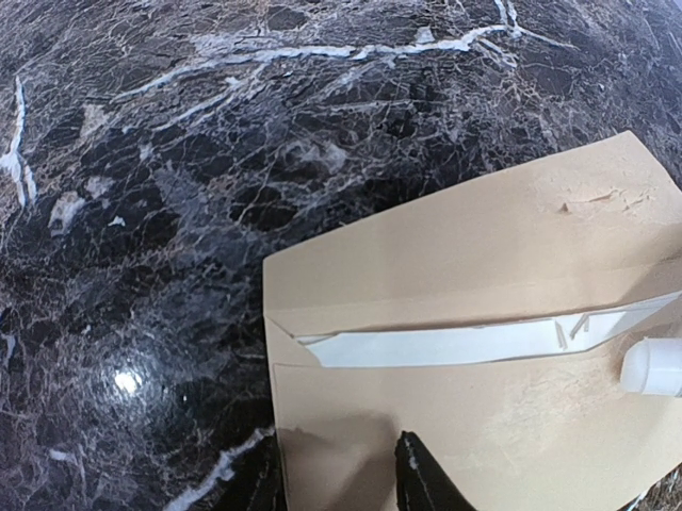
Let me know the depth of the surface at (150, 237). In cm, please.
about 10.3 centimeters
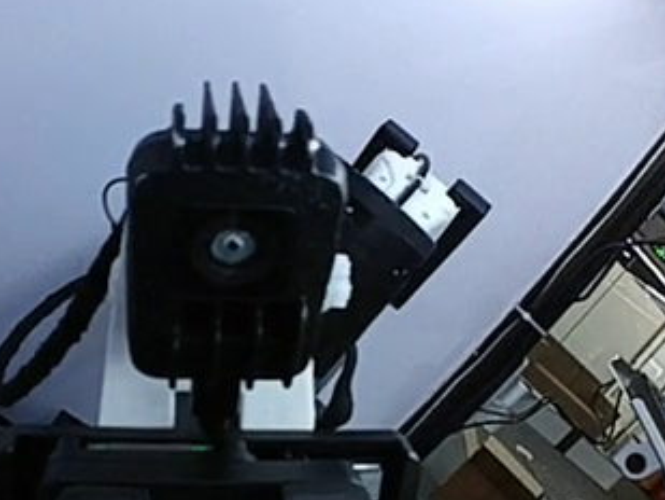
Let me know the depth of the surface at (508, 70). In cm, please.
about 62.9 centimeters
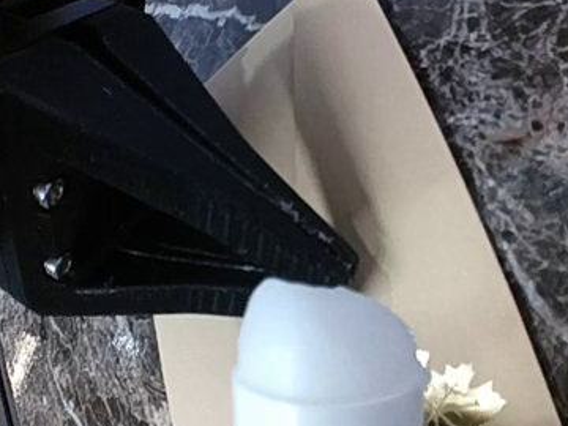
Let me know the depth of the surface at (24, 248). In cm, please.
about 11.1 centimeters
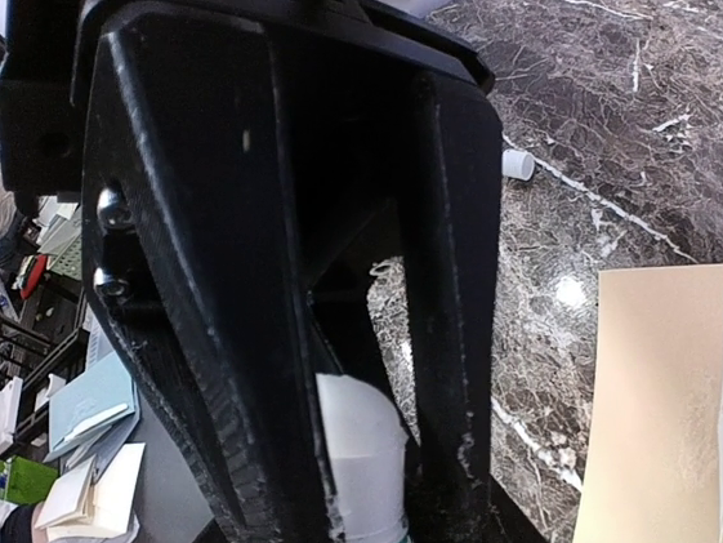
Let me know the depth of the surface at (333, 93). In cm, please.
about 6.8 centimeters
